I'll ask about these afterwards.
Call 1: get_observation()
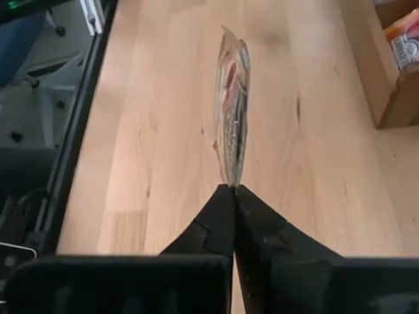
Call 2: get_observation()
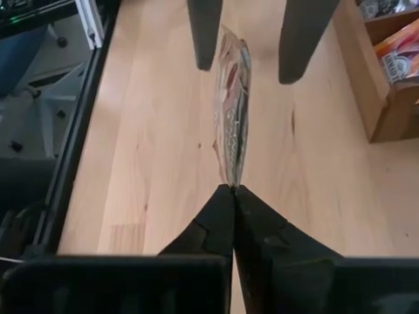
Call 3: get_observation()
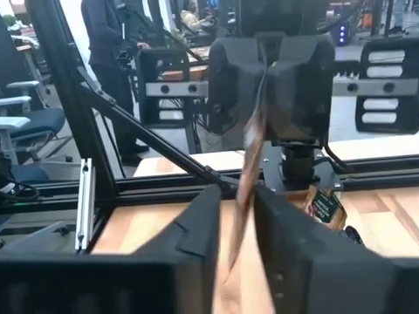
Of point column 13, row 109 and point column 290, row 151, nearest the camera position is point column 290, row 151.
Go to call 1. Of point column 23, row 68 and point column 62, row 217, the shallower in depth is point column 62, row 217.
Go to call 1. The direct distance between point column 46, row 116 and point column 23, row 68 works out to 30.2 cm.
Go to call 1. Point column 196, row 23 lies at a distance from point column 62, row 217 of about 26.7 cm.
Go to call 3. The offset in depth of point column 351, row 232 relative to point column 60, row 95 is -13.2 cm.
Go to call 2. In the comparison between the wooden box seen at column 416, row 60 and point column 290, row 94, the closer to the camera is the wooden box seen at column 416, row 60.
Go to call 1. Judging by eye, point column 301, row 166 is 22.8 cm from the camera.
